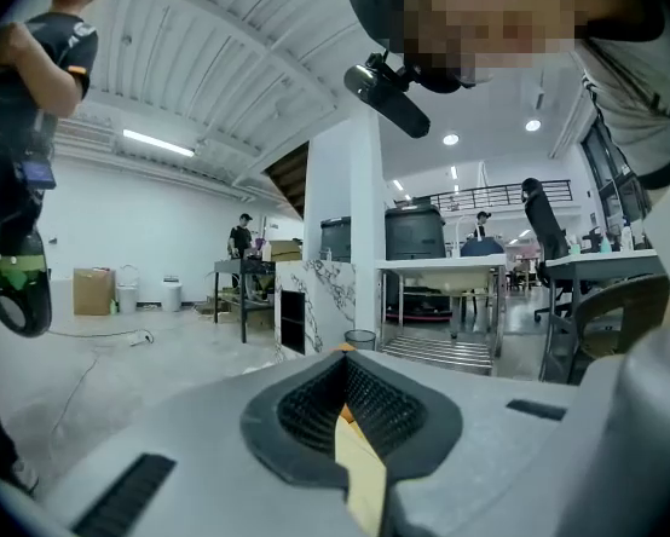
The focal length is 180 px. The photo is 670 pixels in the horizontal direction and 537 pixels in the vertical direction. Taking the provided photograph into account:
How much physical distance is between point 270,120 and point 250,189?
191.7cm

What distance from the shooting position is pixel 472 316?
5.007ft

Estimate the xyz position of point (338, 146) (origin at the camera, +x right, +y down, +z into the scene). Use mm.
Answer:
(43, -1972, 2608)

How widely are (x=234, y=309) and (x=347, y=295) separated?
8.248 ft

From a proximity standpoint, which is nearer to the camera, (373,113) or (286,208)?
(373,113)

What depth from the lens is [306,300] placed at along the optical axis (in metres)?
1.15

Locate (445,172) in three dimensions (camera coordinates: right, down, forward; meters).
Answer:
(4.687, -4.045, 6.414)

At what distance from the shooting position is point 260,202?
458.7 centimetres

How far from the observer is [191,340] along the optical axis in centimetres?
155.6

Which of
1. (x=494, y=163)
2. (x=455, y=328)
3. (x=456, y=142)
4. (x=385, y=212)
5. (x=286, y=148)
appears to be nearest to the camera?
(x=455, y=328)

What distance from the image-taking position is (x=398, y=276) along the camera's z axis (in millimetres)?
1562

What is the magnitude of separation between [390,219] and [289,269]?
102.1cm

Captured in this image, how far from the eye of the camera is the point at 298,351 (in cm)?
119.1

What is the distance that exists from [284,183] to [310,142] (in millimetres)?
1329

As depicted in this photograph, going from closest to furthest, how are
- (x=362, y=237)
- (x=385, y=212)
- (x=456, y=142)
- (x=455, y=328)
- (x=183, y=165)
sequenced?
(x=455, y=328)
(x=362, y=237)
(x=385, y=212)
(x=183, y=165)
(x=456, y=142)

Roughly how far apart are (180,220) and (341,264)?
12.469 ft

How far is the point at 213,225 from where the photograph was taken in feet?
11.95

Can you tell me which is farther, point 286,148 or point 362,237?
point 286,148

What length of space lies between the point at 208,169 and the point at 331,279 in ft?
13.16

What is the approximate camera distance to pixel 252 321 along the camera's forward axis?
2493mm

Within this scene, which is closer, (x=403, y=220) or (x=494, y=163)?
(x=403, y=220)

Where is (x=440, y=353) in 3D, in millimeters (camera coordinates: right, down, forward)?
(634, 522, 959)

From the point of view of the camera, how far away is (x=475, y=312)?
5.266 ft
